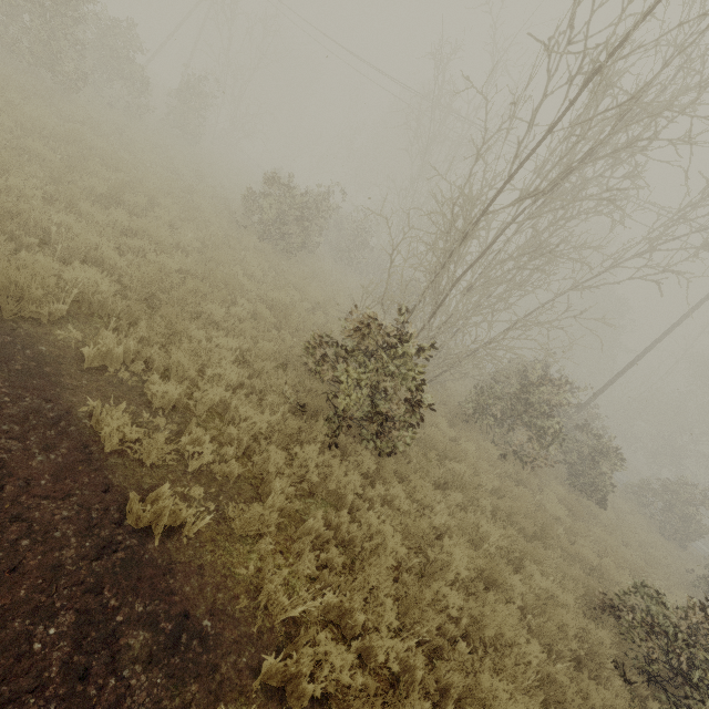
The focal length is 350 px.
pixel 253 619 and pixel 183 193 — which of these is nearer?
pixel 253 619

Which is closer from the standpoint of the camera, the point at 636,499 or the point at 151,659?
the point at 151,659

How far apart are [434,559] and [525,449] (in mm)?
9893

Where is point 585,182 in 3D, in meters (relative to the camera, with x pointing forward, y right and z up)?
(7.47, 4.87, 3.63)

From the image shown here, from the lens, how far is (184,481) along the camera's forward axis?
417 centimetres

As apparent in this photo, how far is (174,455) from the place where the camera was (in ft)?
13.2

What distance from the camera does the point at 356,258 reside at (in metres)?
21.6

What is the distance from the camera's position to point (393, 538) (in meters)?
4.70

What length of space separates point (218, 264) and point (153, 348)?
5427 millimetres

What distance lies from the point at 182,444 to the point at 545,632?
20.9 ft

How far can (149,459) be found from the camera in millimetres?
3957

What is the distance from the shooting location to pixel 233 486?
14.9 ft

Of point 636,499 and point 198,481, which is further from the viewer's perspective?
point 636,499

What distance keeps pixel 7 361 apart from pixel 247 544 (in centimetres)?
339

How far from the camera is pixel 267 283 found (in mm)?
10945

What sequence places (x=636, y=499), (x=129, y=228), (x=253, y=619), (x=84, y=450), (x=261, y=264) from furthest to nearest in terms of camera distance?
(x=636, y=499)
(x=261, y=264)
(x=129, y=228)
(x=84, y=450)
(x=253, y=619)

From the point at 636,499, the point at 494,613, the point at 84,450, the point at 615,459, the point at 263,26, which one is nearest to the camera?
the point at 84,450

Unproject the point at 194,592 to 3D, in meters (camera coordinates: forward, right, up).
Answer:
(3.33, -1.50, -2.23)

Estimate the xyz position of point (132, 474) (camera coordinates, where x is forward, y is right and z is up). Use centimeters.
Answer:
(384, -241, -130)

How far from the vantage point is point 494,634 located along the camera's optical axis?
4.94m

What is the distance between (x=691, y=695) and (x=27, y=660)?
879 centimetres

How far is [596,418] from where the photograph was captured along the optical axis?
67.2 ft
